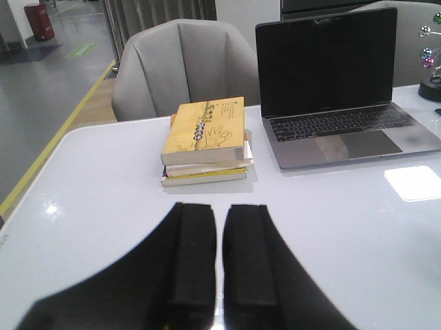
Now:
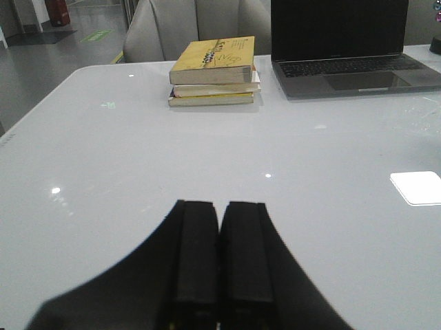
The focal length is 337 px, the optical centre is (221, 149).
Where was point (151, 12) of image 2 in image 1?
[138, 59]
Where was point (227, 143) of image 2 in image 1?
hidden
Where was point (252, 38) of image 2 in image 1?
[241, 99]
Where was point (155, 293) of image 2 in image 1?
on the gripper
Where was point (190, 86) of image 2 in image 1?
[183, 167]
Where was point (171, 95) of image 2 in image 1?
[164, 174]
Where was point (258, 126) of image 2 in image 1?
hidden
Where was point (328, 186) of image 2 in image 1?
hidden
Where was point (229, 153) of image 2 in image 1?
hidden
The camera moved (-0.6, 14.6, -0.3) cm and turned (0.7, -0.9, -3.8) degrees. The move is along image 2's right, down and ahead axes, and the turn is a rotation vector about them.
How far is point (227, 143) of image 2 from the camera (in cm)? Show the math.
Match in image 1: hidden, so can't triangulate
Depth by eye ≈ 49.2 cm
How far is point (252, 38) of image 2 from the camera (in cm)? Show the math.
Match in image 1: (241, 99)
Lens distortion: small
Corrected for the turn = (241, 99) rotated by (-0.7, 0.9, 3.8) degrees = (249, 105)
Parallax in y = 105 - 38 = 67 px
Pixels from centre = 105 - 149 = -44 px
Depth = (focal length · move down - pixels from centre · move ahead) / parallax = (337 · 14.6 - (-44) · (-0.3)) / 67 = (4920.2 - 13.2) / 67 = 4907 / 67 = 73.2 cm
